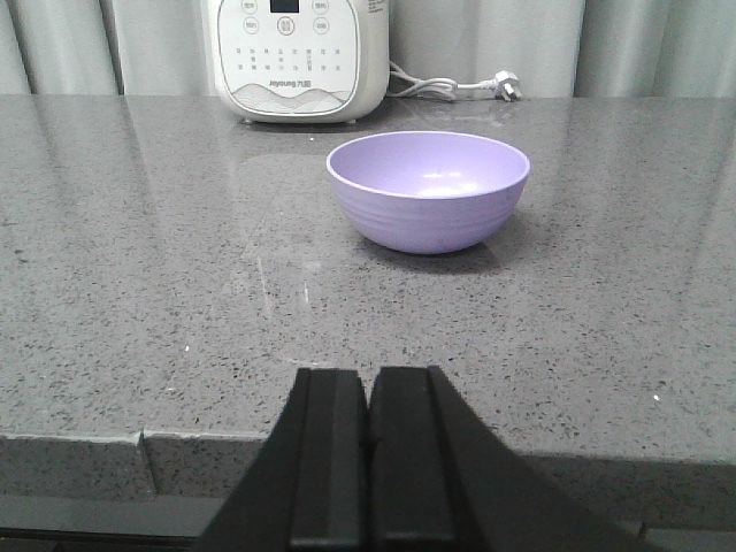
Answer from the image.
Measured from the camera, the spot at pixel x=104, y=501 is 28.7 cm away.
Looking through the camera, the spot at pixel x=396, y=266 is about 37.2 cm away.
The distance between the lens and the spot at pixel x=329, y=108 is 62.9 cm.
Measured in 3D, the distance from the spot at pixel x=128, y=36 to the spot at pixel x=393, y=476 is 85.9 cm.
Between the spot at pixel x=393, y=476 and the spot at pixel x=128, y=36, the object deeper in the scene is the spot at pixel x=128, y=36.
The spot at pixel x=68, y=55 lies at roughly 82.1 cm from the camera.
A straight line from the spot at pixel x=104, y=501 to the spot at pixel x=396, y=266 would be 20.8 cm long.
